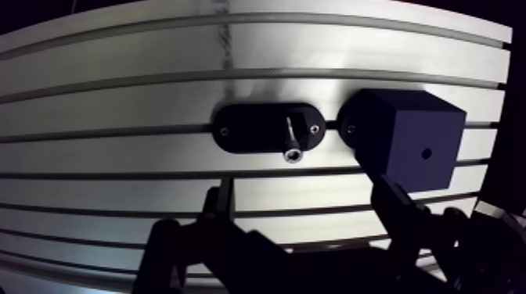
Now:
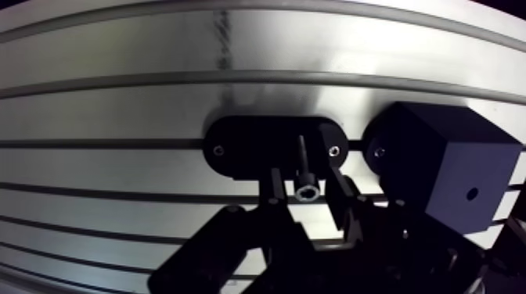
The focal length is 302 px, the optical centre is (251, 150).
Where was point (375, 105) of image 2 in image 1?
[345, 92]
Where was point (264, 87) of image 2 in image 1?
[258, 81]
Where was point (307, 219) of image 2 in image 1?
[297, 190]
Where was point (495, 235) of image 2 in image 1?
[471, 207]
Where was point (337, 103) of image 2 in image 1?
[315, 92]
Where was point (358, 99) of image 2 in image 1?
[332, 88]
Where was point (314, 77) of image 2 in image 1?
[296, 72]
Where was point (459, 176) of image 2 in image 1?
[413, 138]
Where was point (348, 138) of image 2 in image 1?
[325, 119]
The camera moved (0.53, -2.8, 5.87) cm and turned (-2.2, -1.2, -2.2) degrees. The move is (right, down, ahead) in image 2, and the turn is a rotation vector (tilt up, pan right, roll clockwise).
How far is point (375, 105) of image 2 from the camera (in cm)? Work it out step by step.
Same point in image 1: (345, 92)
Lens distortion: too large to triangulate
Depth ≈ 20.5 cm
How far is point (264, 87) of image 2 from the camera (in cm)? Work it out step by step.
Same point in image 1: (258, 81)
Lens distortion: small
With the camera's turn undone = (258, 81) rotated by (2.2, 1.2, 2.2) degrees = (267, 69)
Disparity in y = 69 − 87 = -18 px
Pixels from centre = 69 − 150 = -81 px
Depth = (focal length × move down − pixels from centre × move ahead) ÷ disparity = (302 × (-2.8) − (-81) × 5.87) ÷ (-18) = (-845.6 − (-475.47)) ÷ (-18) = -370.13 ÷ (-18) = 20.6 cm
